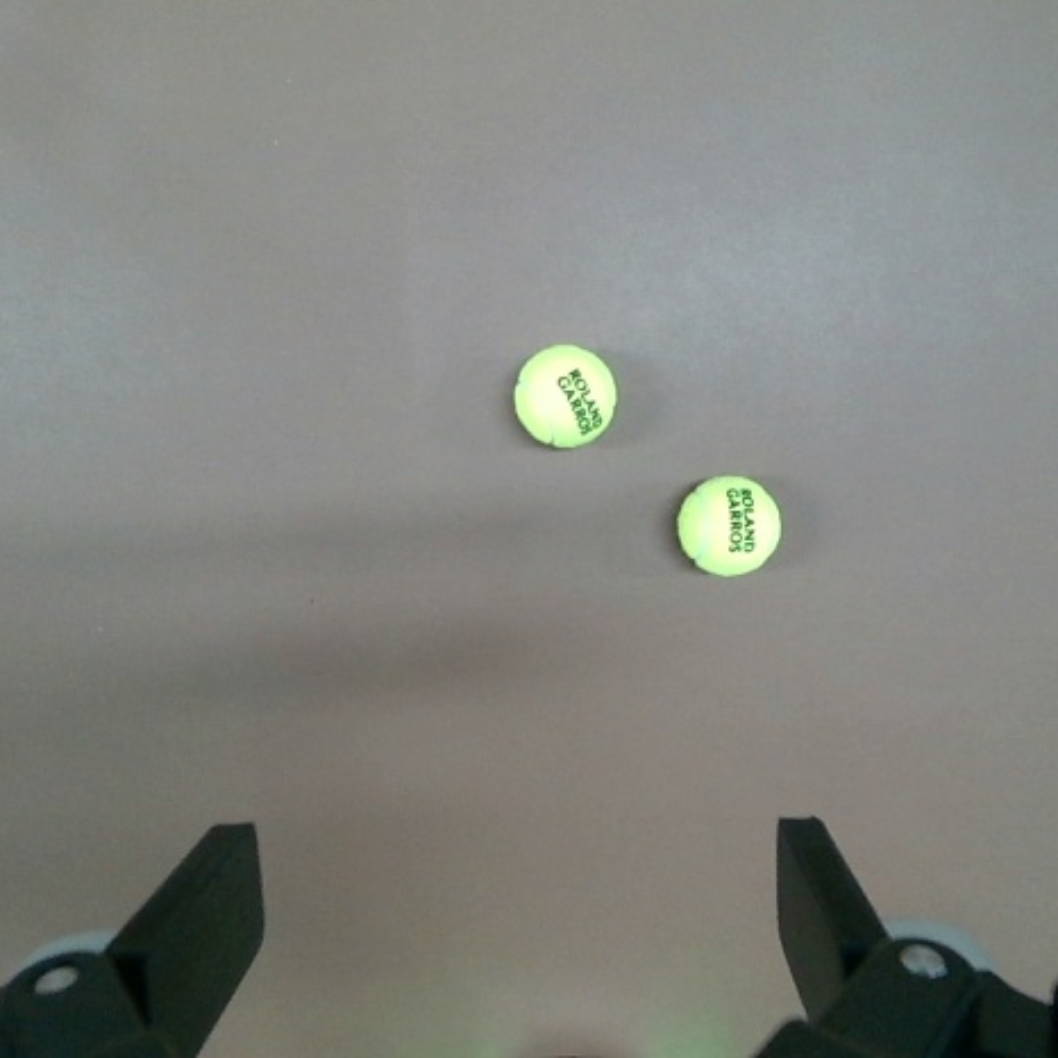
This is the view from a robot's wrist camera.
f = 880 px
Teleop here, how wide is the tennis ball near (x=564, y=398) so I can set the jaws? about 68 millimetres
How far back from the lens is the tennis ball near (x=564, y=398)? about 572 millimetres
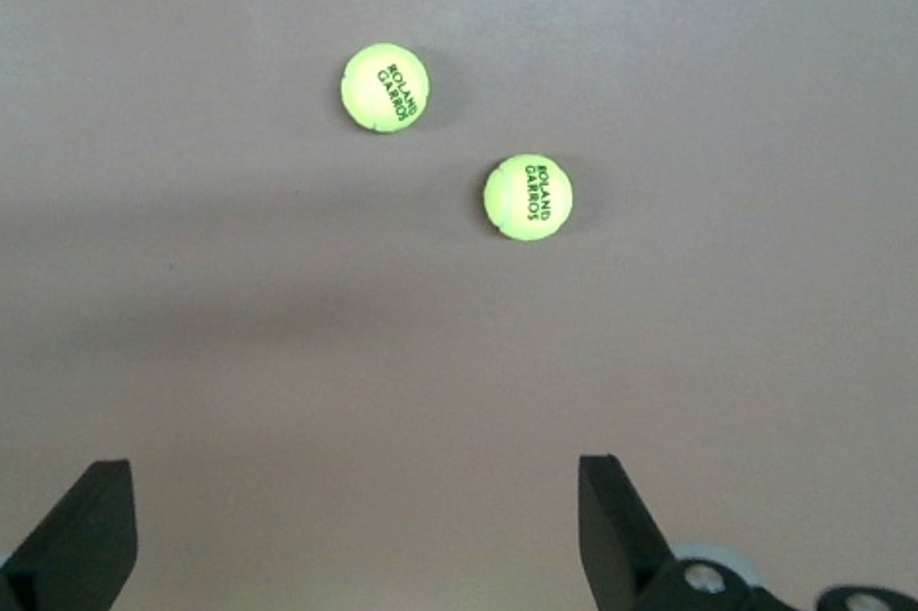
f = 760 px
How far back from the lens is the tennis ball near (x=387, y=77)? about 570 millimetres
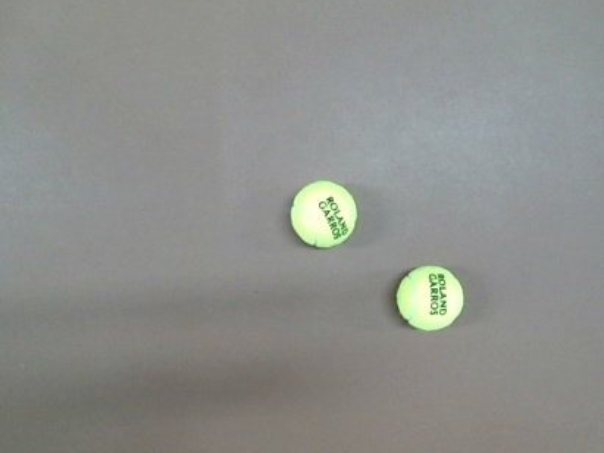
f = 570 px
How far back from the lens is the tennis ball near (x=324, y=213)? about 571 millimetres
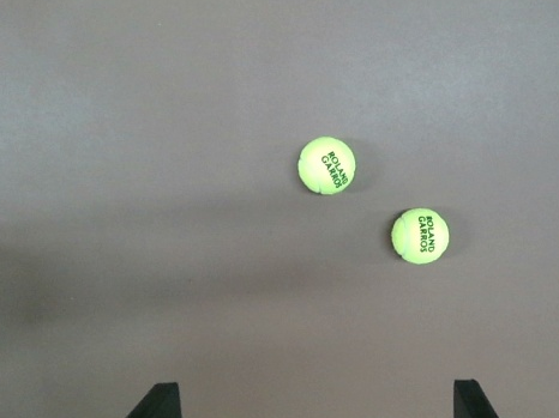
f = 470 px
How far back from the lens is the tennis ball near (x=328, y=162)? about 534 millimetres
